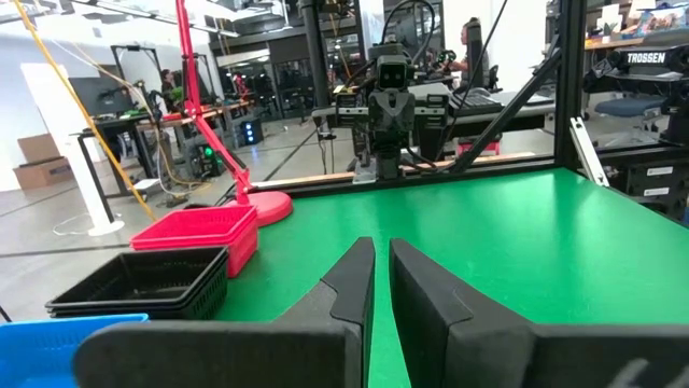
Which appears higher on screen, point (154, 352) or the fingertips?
In the image, the fingertips appear higher than point (154, 352).

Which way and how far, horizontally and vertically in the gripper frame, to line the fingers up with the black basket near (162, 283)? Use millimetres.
It's 257mm to the left and 209mm down.

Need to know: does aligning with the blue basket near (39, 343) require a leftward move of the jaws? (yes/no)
Yes.

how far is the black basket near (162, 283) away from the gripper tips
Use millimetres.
445mm from the fingertips.

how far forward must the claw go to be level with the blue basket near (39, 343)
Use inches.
6.2in.

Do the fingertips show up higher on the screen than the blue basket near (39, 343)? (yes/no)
Yes.

